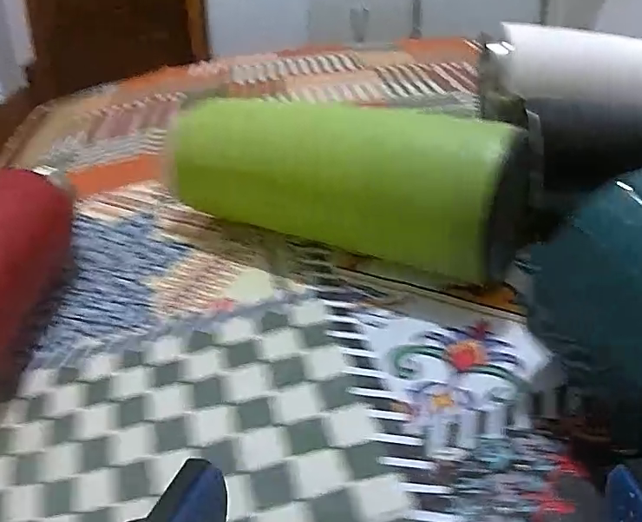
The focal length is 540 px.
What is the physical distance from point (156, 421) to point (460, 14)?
2.256 metres

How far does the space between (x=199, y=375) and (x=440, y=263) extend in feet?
0.321

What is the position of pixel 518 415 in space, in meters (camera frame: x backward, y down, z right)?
(-0.156, 0.049, 0.062)

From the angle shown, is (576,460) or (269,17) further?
(269,17)

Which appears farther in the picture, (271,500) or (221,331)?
(221,331)

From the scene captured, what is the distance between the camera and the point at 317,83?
3.384ft

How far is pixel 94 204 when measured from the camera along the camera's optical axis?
322 mm

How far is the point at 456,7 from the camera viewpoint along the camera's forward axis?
202.3 cm

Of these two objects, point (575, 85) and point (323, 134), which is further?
point (575, 85)

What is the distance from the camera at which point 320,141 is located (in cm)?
21.2

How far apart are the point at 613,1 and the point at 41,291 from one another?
7.058ft

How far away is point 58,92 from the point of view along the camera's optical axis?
2.495 metres

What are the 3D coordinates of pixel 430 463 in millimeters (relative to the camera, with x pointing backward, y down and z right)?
(-146, 59, 31)

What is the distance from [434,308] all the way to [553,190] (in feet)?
0.240

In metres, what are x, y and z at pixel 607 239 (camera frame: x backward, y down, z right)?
(-0.120, -0.007, 0.071)

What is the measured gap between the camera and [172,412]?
175 millimetres

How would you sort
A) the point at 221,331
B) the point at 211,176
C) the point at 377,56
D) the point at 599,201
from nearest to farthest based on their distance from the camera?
the point at 599,201 → the point at 221,331 → the point at 211,176 → the point at 377,56

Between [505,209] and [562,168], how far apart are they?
41 millimetres

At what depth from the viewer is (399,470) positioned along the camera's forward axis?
146mm

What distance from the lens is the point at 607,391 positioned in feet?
0.426

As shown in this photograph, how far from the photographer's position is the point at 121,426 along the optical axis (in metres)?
0.172

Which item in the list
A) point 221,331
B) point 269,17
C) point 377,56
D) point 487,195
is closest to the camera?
point 487,195

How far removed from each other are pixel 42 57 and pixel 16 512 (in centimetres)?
285.8
